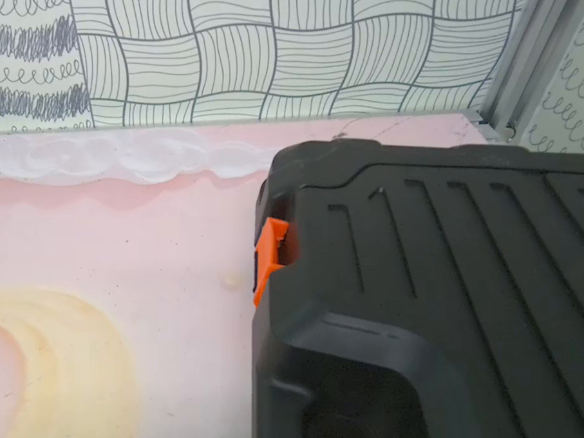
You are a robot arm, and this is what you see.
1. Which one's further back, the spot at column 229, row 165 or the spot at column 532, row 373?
That would be the spot at column 229, row 165.
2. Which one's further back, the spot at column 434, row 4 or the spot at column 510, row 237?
That would be the spot at column 434, row 4.
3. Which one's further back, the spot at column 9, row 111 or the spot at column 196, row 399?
That would be the spot at column 9, row 111.
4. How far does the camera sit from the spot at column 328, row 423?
About 7 in.
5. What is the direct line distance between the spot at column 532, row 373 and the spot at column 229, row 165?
Roughly 10 in.
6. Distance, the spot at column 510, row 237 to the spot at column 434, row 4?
~12 in
